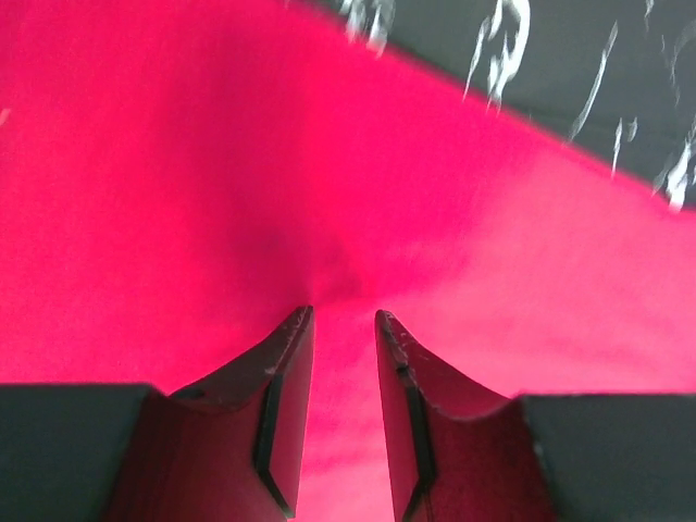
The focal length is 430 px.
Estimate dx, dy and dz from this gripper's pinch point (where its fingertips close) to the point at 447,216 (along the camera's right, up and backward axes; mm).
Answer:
(39, 37, -11)

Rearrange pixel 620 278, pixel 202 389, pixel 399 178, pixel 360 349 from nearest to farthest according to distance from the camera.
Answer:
pixel 202 389
pixel 399 178
pixel 360 349
pixel 620 278

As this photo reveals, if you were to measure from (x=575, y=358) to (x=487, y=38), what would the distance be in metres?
0.179

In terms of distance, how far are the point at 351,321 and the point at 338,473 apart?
8.6 cm

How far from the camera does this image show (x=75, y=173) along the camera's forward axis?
109 mm

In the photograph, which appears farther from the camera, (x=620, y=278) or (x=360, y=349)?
(x=620, y=278)

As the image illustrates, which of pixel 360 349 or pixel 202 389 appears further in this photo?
pixel 360 349

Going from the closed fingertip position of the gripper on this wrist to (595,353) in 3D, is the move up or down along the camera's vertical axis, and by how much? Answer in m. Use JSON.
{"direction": "down", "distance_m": 0.032}

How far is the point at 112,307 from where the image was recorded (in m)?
0.127

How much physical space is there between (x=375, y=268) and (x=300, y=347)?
5.8cm

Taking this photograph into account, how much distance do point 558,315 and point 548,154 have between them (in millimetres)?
88

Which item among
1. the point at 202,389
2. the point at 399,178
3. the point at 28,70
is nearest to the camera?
the point at 202,389

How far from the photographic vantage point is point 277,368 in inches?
3.52

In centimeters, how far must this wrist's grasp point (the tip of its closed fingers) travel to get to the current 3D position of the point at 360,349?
2.9

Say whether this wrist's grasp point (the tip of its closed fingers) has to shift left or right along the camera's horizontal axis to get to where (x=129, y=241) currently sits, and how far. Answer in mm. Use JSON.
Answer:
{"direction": "left", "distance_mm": 61}

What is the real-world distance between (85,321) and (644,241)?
24.8 centimetres

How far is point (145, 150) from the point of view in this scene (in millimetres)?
114

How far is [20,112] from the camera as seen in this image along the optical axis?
0.330ft

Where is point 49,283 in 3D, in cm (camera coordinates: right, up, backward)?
(-8.4, -0.5, -11.7)

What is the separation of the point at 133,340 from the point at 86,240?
0.036m

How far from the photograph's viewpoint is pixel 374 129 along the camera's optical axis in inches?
5.33

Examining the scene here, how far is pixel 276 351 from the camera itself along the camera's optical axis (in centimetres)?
10.0

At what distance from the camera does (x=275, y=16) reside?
0.368ft

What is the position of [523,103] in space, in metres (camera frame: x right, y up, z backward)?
(0.063, 0.058, -0.152)

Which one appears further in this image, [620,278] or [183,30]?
[620,278]

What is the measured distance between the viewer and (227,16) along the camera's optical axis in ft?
0.356

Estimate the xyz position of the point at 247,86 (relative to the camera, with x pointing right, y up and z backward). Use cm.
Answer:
(-2.8, 5.0, -11.7)
